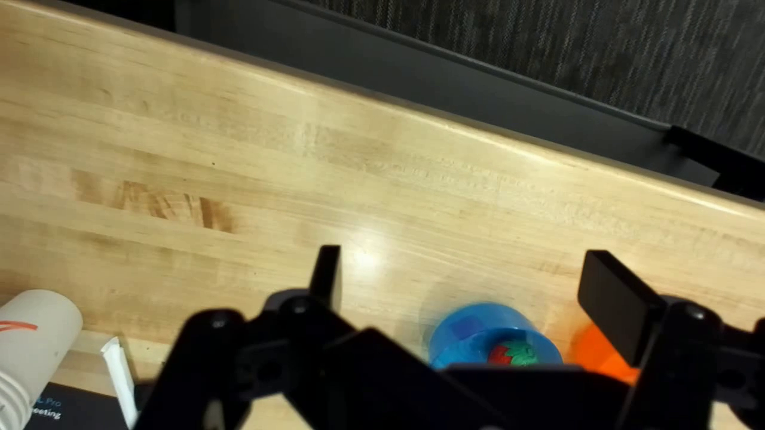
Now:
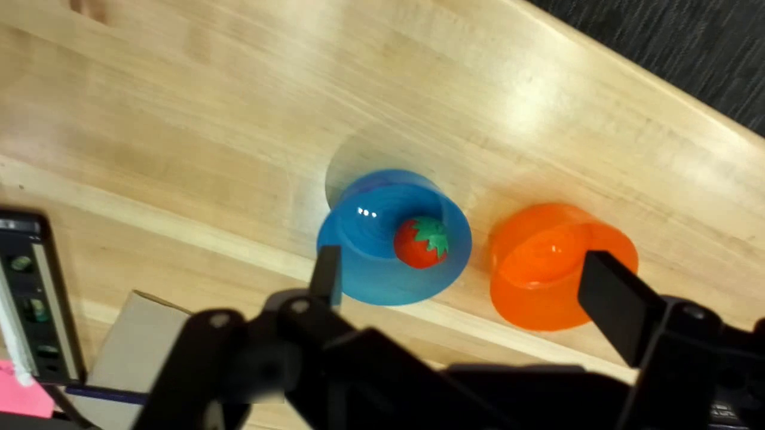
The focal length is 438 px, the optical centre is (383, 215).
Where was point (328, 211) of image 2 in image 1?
[424, 346]
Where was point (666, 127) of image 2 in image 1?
[720, 232]
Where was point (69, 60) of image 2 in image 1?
[202, 263]
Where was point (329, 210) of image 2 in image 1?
[424, 345]
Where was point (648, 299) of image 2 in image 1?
on the gripper
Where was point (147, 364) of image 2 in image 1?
out of view
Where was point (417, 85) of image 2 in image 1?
[491, 235]
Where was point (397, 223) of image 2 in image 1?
[487, 349]
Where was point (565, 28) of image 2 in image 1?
[614, 172]
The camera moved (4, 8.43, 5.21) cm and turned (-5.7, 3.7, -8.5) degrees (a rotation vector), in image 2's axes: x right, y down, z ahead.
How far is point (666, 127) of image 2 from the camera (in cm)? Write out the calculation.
Same point in image 1: (720, 232)
Lens distortion: small
With the camera's turn undone = (720, 232) rotated by (5.7, -3.7, 8.5) degrees = (673, 234)
Disparity in y = 234 - 127 = 107 px
Pixels from centre = 234 - 215 = 19 px
Depth = (focal length * move down - pixels from centre * move ahead) / disparity = (438 * 8.43 - 19 * 5.21) / 107 = (3692.34 - 98.99) / 107 = 3593.35 / 107 = 33.6 cm
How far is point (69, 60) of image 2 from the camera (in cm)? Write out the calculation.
Same point in image 1: (202, 263)
Lens distortion: small
With the camera's turn undone = (202, 263) rotated by (5.7, -3.7, 8.5) degrees = (167, 190)
Disparity in y = 190 - 60 = 130 px
Pixels from centre = 190 - 215 = -25 px
Depth = (focal length * move down - pixels from centre * move ahead) / disparity = (438 * 8.43 - (-25) * 5.21) / 130 = (3692.34 - (-130.25)) / 130 = 3822.59 / 130 = 29.4 cm
